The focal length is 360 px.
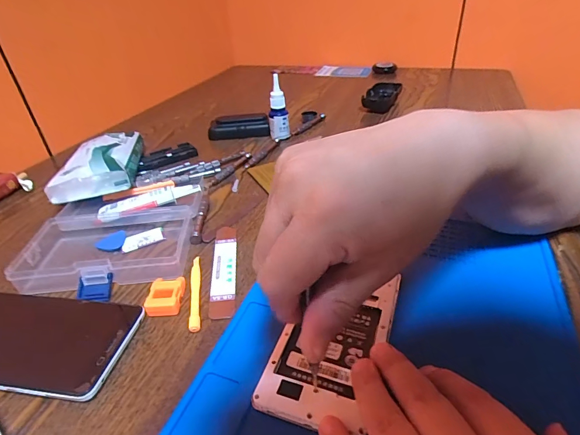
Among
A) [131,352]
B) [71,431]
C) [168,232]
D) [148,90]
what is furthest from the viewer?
[148,90]

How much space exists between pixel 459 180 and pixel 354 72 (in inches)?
31.07

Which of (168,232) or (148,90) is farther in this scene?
(148,90)

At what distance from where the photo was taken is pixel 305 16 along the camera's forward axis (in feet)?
2.766

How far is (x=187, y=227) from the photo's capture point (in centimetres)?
38.4

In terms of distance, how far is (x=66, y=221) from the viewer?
37.7cm

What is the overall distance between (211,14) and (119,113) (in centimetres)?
59.4

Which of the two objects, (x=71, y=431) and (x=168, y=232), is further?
(x=168, y=232)

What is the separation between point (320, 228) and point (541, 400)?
18.1 cm

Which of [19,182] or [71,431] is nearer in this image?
[71,431]

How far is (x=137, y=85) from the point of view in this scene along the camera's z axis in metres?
1.074

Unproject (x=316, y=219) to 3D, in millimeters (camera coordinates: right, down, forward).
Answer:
(11, 1, 151)

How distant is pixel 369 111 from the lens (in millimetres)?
631

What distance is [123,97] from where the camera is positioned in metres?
1.119

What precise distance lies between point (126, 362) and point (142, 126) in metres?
0.509

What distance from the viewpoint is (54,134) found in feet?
3.822

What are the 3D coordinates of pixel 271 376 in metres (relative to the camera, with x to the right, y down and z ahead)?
(-0.011, 0.099, 0.227)

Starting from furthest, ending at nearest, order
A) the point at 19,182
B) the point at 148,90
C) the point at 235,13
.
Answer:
the point at 148,90 → the point at 235,13 → the point at 19,182

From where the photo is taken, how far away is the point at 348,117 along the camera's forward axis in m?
0.629

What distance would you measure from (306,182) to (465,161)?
0.291ft

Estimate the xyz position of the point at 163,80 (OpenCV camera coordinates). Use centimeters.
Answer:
(-37.0, -39.9, 106.1)

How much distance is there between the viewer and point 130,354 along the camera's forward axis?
10.22 inches
